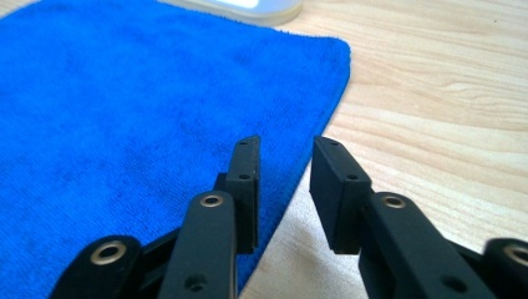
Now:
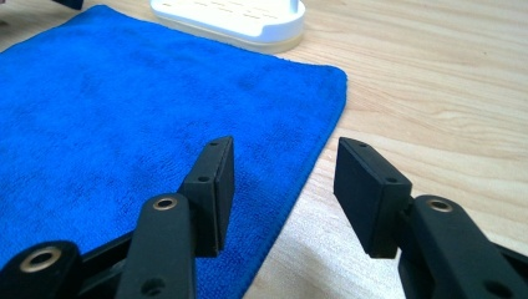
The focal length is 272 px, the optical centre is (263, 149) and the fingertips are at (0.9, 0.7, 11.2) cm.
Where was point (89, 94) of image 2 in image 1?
[74, 73]
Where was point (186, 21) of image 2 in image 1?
out of view
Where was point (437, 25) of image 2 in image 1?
out of view
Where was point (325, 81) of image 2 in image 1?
[327, 53]
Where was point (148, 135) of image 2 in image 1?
[140, 114]
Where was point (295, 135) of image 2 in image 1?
[297, 110]
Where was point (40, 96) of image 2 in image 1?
[21, 76]
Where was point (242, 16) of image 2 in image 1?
out of view
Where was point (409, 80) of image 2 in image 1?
[415, 51]
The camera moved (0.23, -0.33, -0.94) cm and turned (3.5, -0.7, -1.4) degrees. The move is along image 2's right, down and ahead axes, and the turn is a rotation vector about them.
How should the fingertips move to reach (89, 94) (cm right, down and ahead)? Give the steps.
Match in image 1: (74, 73)
Lens distortion: small
With the camera's turn undone = (74, 73) rotated by (-3.5, 0.7, 1.4) degrees = (83, 87)
Shift in y = 87 - 94 = -7 px, too small to triangulate
Depth: about 20.1 cm
Right of the camera = (x - centre x) * depth / focal length = (89 - 263) * 20.1 / 272 = -12.9 cm
Down from the camera = (y - centre y) * depth / focal length = (94 - 149) * 20.1 / 272 = -4.1 cm
From the fingertips = (right, down, depth) - fingertips = (-12.9, -4.1, 20.1) - (0.9, 0.7, 11.2) = (-13.8, -4.8, 8.9) cm
Between the fingers? no
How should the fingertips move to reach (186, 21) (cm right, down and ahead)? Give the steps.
Match in image 1: out of view, so can't triangulate
Depth: about 25.4 cm
Right of the camera = (x - centre x) * depth / focal length = (186 - 263) * 25.4 / 272 = -7.2 cm
Down from the camera = (y - centre y) * depth / focal length = (21 - 149) * 25.4 / 272 = -12.0 cm
From the fingertips = (right, down, depth) - fingertips = (-7.2, -12.0, 25.4) - (0.9, 0.7, 11.2) = (-8.1, -12.7, 14.2) cm
Between the fingers? no
